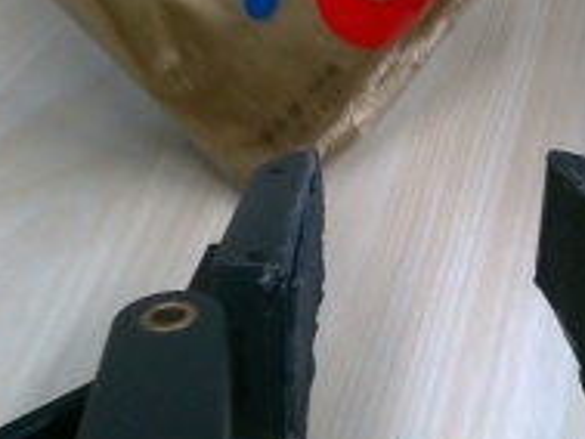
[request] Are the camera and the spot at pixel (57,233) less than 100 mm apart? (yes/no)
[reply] no
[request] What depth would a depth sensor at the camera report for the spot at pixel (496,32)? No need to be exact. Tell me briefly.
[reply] Maybe 220 mm.
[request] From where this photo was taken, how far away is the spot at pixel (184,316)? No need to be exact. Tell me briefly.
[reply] The spot at pixel (184,316) sits about 71 mm away.
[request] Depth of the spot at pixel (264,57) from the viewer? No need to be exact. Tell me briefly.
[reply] It's 152 mm away.
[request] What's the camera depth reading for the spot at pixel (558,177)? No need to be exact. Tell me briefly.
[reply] It's 90 mm away.
